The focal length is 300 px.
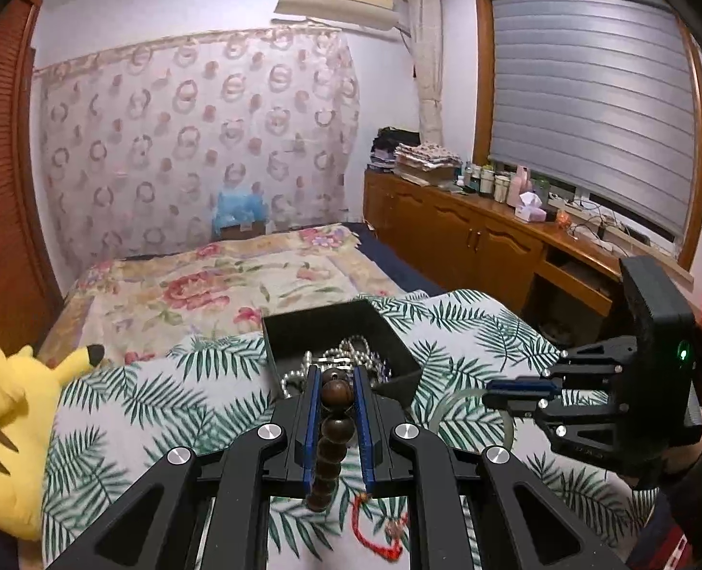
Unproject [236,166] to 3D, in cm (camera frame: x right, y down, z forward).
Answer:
(-76.5, -81.7, 179.2)

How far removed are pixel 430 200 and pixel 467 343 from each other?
1.459 metres

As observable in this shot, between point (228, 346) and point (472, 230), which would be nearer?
point (228, 346)

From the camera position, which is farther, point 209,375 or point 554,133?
point 554,133

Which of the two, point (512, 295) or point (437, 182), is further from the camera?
point (437, 182)

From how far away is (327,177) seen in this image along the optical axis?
208.5cm

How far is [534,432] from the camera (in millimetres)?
249

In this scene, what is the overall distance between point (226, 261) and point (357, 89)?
1.627m

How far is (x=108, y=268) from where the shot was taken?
1.009m

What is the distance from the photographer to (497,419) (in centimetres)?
27.0

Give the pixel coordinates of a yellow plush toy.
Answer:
(6, 431)

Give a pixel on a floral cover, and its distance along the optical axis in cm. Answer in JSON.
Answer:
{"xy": [204, 282], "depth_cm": 104.2}

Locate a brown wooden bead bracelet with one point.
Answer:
(336, 399)

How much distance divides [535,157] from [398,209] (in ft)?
3.281

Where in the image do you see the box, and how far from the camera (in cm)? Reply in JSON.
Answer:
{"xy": [389, 332], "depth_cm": 31.3}

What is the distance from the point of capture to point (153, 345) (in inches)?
27.51

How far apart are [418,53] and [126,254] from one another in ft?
8.386

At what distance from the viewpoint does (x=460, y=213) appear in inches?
59.02

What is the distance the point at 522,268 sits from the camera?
120.3 cm

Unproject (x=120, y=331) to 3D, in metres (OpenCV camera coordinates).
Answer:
(-0.736, 0.138, 0.729)

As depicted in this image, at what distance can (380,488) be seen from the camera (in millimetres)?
64
